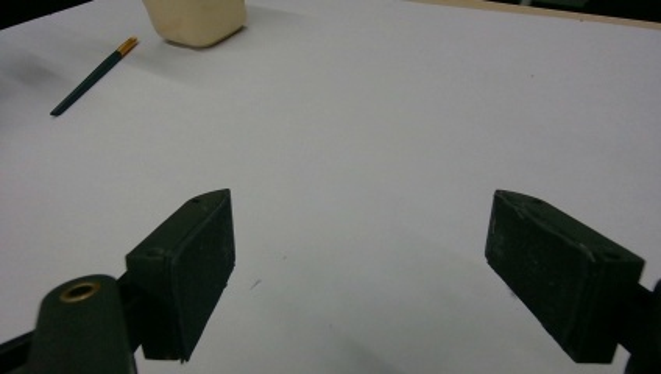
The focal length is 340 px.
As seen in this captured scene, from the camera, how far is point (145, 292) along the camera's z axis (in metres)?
0.064

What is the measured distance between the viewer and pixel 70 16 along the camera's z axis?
469mm

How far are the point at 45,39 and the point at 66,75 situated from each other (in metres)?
0.128

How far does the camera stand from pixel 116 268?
175 mm

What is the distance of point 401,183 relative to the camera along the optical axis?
0.203 m

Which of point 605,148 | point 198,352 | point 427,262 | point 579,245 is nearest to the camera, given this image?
point 579,245

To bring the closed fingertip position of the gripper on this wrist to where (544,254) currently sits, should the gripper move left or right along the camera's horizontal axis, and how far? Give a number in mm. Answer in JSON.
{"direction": "right", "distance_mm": 39}

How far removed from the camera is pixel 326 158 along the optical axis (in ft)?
0.732

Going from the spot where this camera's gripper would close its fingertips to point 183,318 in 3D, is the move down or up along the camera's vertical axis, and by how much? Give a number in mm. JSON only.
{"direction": "down", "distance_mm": 20}

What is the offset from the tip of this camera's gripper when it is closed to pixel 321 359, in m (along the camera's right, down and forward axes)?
(-0.012, 0.064, 0.025)

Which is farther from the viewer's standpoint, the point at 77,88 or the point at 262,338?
the point at 77,88

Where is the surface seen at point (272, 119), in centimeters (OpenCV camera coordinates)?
(-4.4, -5.1, 25.9)

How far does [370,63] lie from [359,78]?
29 millimetres

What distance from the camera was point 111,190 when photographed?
0.217 metres

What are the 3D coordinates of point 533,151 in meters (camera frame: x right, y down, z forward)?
(0.129, -0.022, 0.213)

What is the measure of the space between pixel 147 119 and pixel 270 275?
0.188 m

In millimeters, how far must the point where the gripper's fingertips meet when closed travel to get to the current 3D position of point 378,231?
72

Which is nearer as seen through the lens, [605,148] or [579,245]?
[579,245]

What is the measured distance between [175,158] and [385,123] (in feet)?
0.492

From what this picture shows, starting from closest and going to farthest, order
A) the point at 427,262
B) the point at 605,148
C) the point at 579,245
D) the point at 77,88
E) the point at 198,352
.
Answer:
the point at 579,245
the point at 198,352
the point at 427,262
the point at 605,148
the point at 77,88

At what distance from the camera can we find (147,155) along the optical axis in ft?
0.787

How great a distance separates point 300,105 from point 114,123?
0.151 meters

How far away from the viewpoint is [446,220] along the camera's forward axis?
0.181 metres

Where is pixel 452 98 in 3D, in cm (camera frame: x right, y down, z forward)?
(9.5, -6.8, 26.1)

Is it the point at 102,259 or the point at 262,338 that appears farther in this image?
the point at 102,259

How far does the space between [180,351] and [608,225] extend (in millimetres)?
202

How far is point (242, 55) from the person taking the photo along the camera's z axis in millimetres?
343
